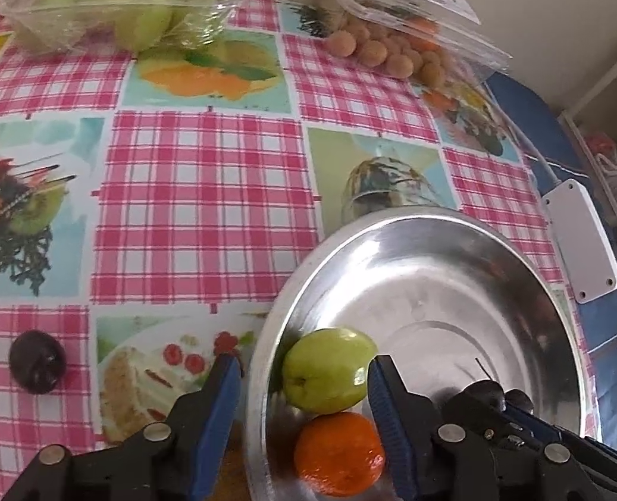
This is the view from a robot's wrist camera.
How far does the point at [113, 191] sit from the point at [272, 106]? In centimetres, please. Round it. 12 centimetres
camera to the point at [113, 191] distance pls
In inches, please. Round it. 7 inches
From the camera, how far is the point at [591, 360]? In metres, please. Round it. 0.25 metres
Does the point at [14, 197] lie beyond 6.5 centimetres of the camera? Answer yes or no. yes
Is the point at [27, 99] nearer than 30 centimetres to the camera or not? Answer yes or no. yes
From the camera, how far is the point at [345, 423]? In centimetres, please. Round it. 14 centimetres
